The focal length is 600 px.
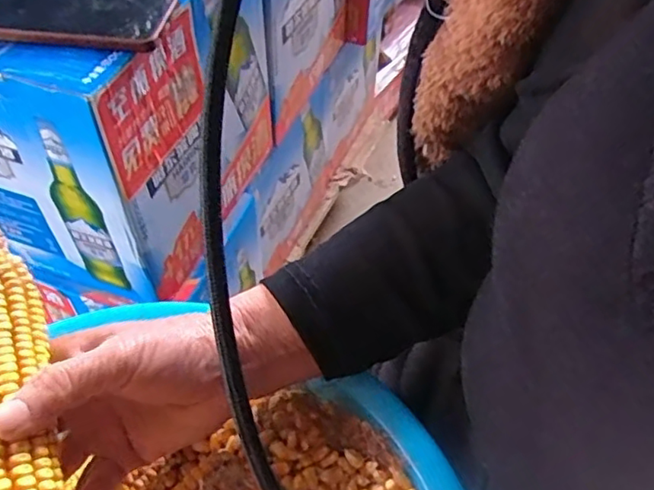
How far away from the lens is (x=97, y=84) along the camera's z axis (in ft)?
1.382

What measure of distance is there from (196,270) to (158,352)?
1.187ft

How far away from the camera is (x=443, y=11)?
0.277 meters

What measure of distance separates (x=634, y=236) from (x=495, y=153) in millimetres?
165

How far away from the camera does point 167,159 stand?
1.756 ft

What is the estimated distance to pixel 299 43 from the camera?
0.743 metres

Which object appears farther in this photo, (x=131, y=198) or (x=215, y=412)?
(x=131, y=198)

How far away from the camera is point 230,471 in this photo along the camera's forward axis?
0.299 m

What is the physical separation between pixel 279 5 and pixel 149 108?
24.7 centimetres

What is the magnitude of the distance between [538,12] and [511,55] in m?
0.029

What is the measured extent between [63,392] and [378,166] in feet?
3.434

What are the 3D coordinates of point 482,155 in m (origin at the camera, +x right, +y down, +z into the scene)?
(0.084, -0.048, 0.329)

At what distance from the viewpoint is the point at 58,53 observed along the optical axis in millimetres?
440

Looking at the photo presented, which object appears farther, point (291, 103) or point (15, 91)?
point (291, 103)

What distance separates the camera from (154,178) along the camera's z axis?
524mm

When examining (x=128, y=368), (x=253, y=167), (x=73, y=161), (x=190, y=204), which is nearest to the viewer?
(x=128, y=368)

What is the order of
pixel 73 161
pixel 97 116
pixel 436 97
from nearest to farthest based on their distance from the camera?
pixel 436 97
pixel 97 116
pixel 73 161

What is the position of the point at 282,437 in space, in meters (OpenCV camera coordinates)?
(-0.025, 0.108, 0.331)

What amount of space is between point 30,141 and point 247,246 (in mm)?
315

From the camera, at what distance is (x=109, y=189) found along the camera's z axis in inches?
18.99

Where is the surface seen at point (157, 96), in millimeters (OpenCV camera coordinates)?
(-144, -125, 497)

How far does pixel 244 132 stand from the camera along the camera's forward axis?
0.661 m

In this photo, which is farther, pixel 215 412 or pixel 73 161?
pixel 73 161
